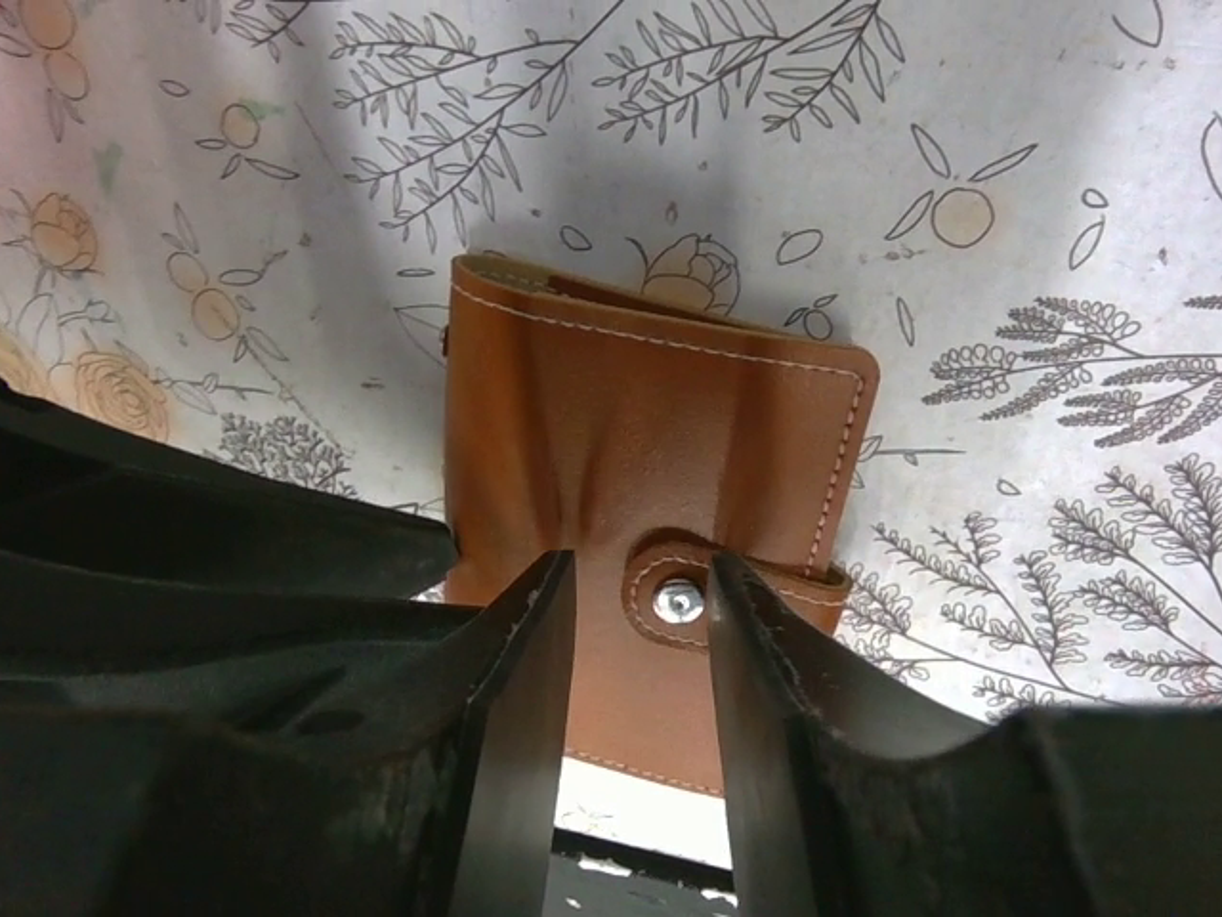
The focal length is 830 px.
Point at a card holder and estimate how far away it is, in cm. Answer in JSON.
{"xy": [655, 425], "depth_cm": 14.6}
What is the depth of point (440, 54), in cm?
14.0
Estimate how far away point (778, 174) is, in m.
0.13
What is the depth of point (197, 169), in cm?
16.3
